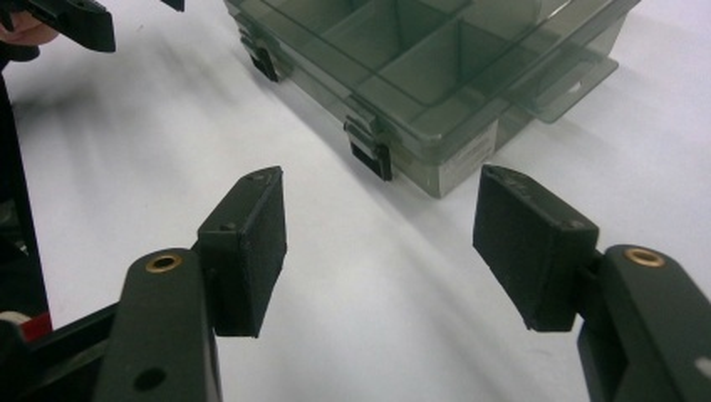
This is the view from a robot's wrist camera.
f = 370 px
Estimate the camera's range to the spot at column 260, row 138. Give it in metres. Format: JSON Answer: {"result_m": 0.224}
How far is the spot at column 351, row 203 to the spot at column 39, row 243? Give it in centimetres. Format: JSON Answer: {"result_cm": 20.1}
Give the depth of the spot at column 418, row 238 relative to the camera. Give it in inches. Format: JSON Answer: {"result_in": 6.5}
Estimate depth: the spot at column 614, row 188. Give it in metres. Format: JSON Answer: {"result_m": 0.156}
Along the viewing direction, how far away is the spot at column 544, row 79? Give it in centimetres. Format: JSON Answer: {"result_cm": 14.8}
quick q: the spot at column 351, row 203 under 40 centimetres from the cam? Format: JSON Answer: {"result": true}
